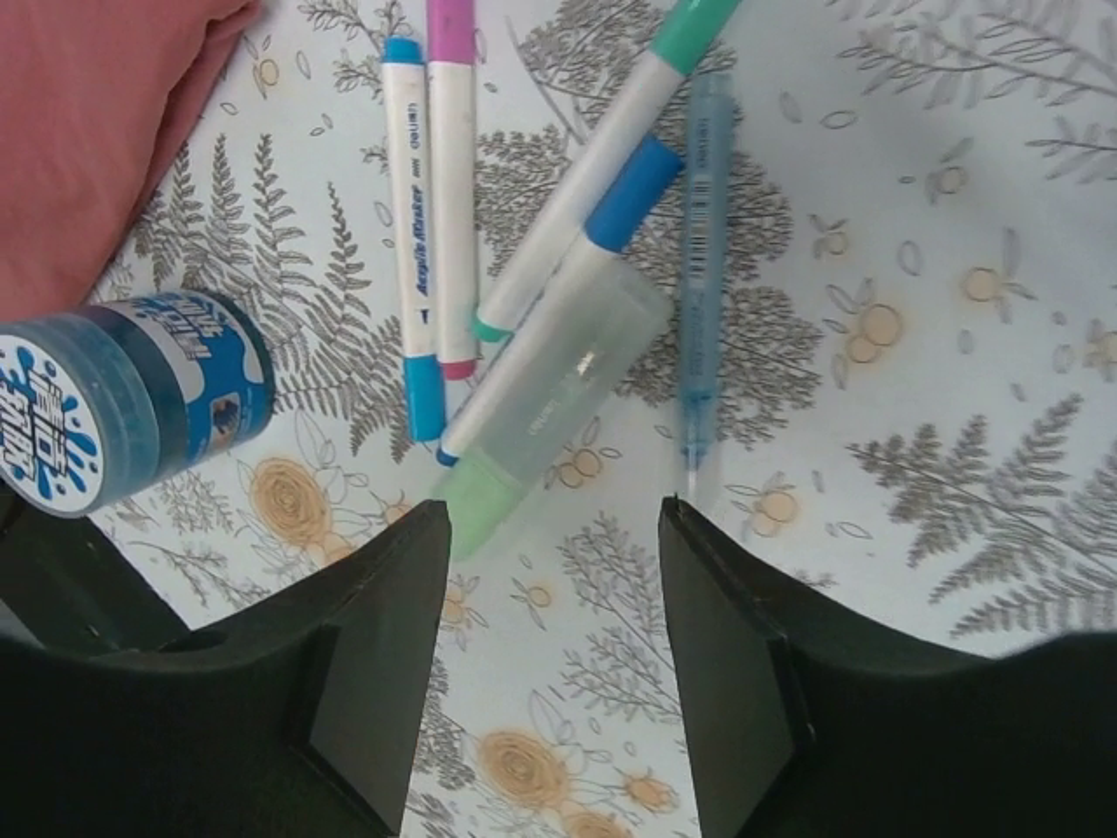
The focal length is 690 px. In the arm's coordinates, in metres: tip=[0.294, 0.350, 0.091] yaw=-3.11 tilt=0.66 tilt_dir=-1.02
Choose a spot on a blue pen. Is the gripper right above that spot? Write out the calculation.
Blue pen: pixel (711, 100)
Where the gripper would land: (640, 423)
Gap right in the image ≈ 0.017 m
Gap up in the image ≈ 0.090 m
Image right, in the arm's axes = (cos(yaw), sin(yaw)) = (cos(-3.11), sin(-3.11)) = (-1.000, -0.032)
Image up, in the arm's axes = (-sin(yaw), cos(yaw)) = (0.032, -1.000)
Move = gap right × image right + gap up × image up = 0.017 × (-1.000, -0.032) + 0.090 × (0.032, -1.000) = (-0.014, -0.091) m
New position = tip + move = (0.294, 0.350) + (-0.014, -0.091) = (0.280, 0.259) m
Length of the move = √((-0.014)² + (-0.091)²) = 0.092 m
Lined up (within 0.02 m)? 0.092 ≥ 0.02, so no
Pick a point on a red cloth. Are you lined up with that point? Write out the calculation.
Red cloth: pixel (110, 82)
Where the gripper would land: (640, 423)
Gap right in the image ≈ -0.171 m
Gap up in the image ≈ 0.102 m
Image right, in the arm's axes = (cos(yaw), sin(yaw)) = (cos(-3.11), sin(-3.11)) = (-1.000, -0.032)
Image up, in the arm's axes = (-sin(yaw), cos(yaw)) = (0.032, -1.000)
Move = gap right × image right + gap up × image up = -0.171 × (-1.000, -0.032) + 0.102 × (0.032, -1.000) = (0.174, -0.097) m
New position = tip + move = (0.294, 0.350) + (0.174, -0.097) = (0.468, 0.253) m
Length of the move = √(0.174² + (-0.097)²) = 0.199 m
Lined up (within 0.02 m)? 0.199 ≥ 0.02, so no
